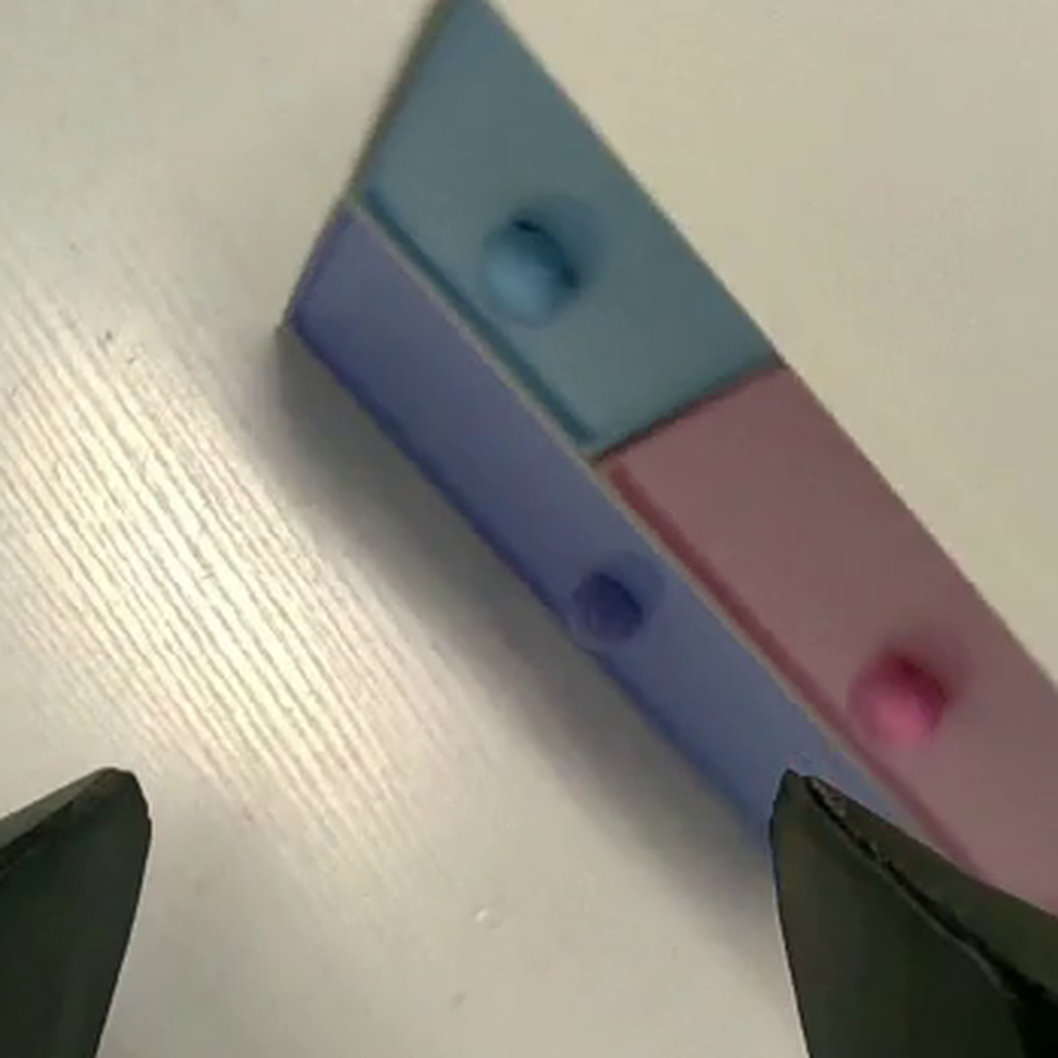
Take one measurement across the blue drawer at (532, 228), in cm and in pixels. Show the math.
Actual span ≈ 7.1 cm
Edges: (407, 80), (681, 404)
Apparent span = √((681 - 407)² + (404 - 80)²) = 424 px
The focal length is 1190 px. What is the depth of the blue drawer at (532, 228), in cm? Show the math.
Depth = focal length × actual span / apparent span = 1190 × 7.1 / 424 = 19.9 cm
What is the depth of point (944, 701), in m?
0.22
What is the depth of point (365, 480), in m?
0.33
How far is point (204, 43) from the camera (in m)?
0.32
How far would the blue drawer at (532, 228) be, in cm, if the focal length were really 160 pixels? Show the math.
Depth = focal length × actual span / apparent span = 160 × 7.1 / 424 = 2.7 cm
